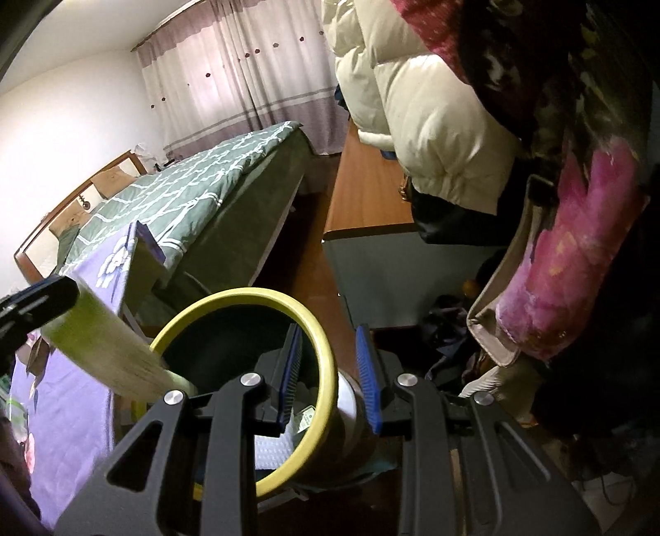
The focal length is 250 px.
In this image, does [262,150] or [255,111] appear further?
[255,111]

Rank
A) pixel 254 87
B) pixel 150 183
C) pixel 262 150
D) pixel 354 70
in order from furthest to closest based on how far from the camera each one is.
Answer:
1. pixel 254 87
2. pixel 150 183
3. pixel 262 150
4. pixel 354 70

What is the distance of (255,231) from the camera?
1.092 meters

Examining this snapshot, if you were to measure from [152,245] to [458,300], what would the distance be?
804 millimetres

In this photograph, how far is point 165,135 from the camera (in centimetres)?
259.1

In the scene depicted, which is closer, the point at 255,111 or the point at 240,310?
the point at 240,310

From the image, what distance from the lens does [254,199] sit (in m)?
1.113

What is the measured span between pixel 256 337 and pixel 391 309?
483 mm

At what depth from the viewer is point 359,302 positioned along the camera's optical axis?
69.7 cm

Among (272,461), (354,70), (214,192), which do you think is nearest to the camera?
(354,70)

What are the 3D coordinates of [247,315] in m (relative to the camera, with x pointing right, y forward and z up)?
(-0.095, 0.289, -0.054)

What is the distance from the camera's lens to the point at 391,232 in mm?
529

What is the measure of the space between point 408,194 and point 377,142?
0.310 metres

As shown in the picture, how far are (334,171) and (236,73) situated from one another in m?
1.694

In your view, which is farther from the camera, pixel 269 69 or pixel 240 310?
pixel 269 69

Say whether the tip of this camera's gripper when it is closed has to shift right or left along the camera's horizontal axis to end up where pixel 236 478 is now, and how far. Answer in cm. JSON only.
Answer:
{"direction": "left", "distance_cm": 2.2}

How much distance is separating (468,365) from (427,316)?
0.191 meters

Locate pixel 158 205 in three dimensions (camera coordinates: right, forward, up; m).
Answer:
(-0.972, 1.188, 0.371)

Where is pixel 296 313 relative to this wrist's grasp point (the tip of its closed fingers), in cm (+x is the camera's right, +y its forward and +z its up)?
(-3.1, 11.1, -0.6)

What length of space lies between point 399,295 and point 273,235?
2.559 ft

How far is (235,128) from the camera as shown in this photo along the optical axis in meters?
2.566

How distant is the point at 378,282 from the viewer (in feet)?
2.071

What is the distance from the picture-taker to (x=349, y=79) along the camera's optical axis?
227 mm

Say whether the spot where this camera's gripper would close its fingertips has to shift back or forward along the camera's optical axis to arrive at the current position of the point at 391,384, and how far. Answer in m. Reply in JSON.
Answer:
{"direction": "back", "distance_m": 0.052}

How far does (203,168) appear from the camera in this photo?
1429 mm

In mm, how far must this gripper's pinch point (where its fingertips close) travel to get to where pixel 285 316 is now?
143

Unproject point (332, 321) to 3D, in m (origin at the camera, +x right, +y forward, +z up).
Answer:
(0.020, 1.115, -0.232)
